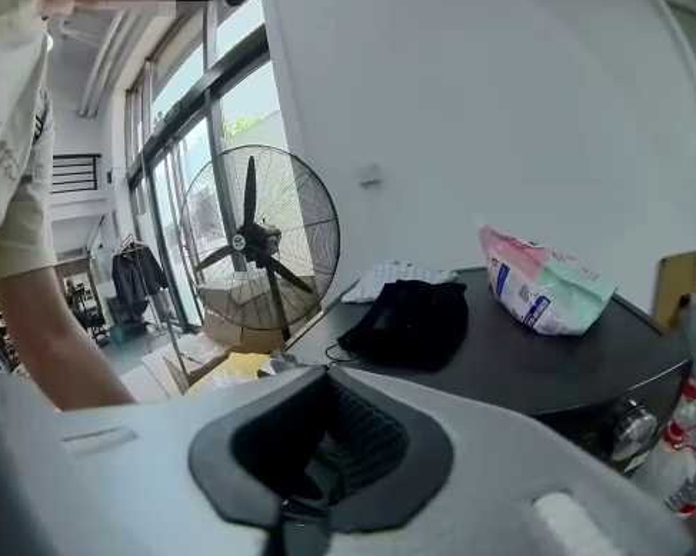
Not the pixel distance, the real one: how far is pixel column 425, row 147 from pixel column 139, row 310?
A) 774.4 centimeters B) 385.5 centimeters
B
Not the pixel distance, the real one: how far is pixel column 272, row 265 from pixel column 153, row 205?
A) 917.0 centimeters B) 491.3 centimeters C) 263.2 centimeters D) 1711.5 centimeters
C
Not the pixel distance, the real one: how far is pixel column 468, row 175 from pixel column 440, row 85?
A) 37.3 centimeters B) 26.0 centimeters
A
